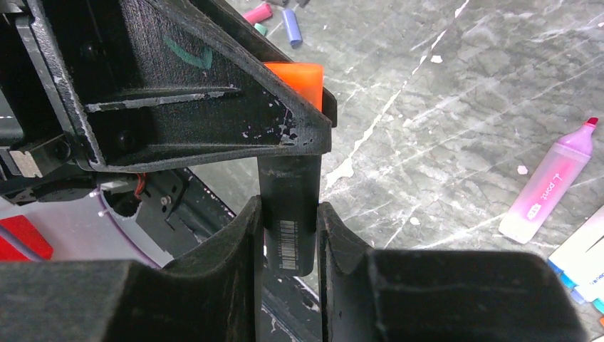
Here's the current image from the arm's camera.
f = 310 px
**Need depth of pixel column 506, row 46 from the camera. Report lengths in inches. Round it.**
Roughly 9 in from the viewpoint.

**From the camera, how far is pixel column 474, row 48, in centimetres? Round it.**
Maybe 24 cm.

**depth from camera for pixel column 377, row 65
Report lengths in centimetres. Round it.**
It's roughly 28 cm from the lens.

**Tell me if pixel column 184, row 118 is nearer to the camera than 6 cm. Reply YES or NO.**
NO.

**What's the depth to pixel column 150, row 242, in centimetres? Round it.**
Depth: 43 cm.

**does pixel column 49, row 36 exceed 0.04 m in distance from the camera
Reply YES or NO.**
YES.

